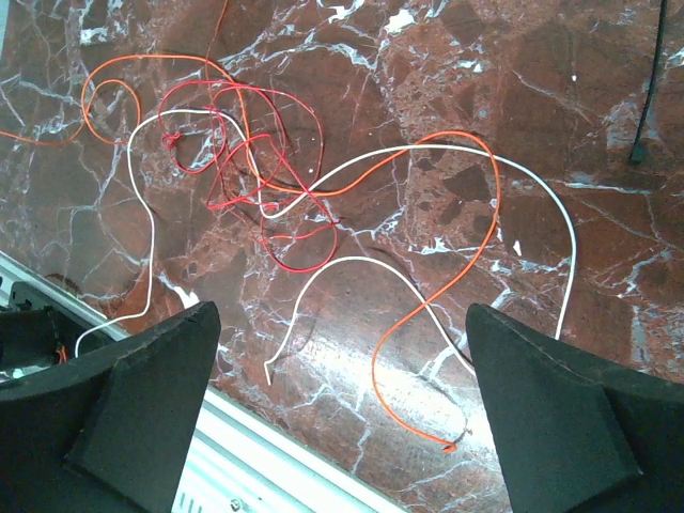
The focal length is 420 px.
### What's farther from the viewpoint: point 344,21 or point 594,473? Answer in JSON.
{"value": "point 344,21"}

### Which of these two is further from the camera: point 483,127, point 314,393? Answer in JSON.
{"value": "point 314,393"}

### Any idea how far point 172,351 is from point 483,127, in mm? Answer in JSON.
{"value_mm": 232}

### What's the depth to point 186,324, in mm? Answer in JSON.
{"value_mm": 121}

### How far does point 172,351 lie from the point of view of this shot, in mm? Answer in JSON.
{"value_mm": 110}

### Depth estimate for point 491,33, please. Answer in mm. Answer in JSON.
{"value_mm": 264}

